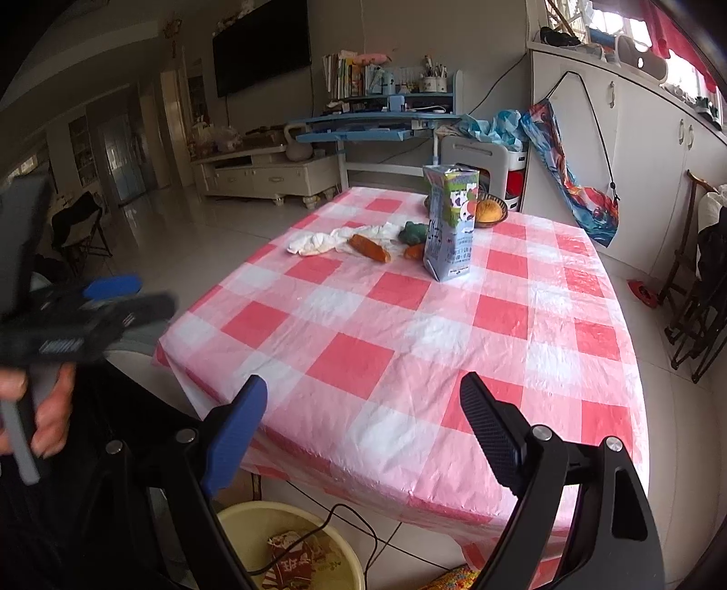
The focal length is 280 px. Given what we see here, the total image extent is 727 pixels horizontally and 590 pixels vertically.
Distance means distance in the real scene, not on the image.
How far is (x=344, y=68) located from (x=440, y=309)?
5.234 ft

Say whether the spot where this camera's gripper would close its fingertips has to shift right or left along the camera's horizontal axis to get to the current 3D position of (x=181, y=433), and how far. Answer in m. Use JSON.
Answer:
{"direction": "left", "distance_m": 0.058}

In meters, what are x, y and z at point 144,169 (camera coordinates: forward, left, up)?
(3.141, 3.584, 2.218)

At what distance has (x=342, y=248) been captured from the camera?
0.375m

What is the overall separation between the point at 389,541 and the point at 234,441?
538 millimetres

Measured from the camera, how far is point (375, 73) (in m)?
1.169

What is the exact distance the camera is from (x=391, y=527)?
426mm

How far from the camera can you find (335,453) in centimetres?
16.9

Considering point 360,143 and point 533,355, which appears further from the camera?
point 360,143

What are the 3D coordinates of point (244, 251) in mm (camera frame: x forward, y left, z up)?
(1367, 626, 283)

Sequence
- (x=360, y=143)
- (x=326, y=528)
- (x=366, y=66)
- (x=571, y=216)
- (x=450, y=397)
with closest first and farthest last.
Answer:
(x=450, y=397) < (x=326, y=528) < (x=571, y=216) < (x=366, y=66) < (x=360, y=143)

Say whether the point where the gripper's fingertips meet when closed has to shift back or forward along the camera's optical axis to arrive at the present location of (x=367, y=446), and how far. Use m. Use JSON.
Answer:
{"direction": "forward", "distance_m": 0.042}

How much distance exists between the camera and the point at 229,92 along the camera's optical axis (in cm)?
179.2

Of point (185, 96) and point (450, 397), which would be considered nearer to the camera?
point (450, 397)

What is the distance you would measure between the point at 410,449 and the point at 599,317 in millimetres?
262

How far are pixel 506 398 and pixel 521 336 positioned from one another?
0.075 metres

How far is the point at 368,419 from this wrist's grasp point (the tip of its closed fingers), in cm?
7.4

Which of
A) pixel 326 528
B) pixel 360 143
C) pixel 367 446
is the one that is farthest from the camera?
pixel 360 143

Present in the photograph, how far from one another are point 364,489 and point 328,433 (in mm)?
48

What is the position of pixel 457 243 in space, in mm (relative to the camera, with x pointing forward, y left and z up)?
(273, -98, 63)

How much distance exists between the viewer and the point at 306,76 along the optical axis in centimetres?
144.3

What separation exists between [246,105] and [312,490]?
8.905ft

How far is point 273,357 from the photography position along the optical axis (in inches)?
9.33

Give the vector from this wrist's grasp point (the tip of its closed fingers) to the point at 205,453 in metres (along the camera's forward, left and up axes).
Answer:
(-0.065, 0.047, -0.007)

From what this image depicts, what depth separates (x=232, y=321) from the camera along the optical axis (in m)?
0.277

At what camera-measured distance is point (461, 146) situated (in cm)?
107.6

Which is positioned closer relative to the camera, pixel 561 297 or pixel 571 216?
pixel 561 297
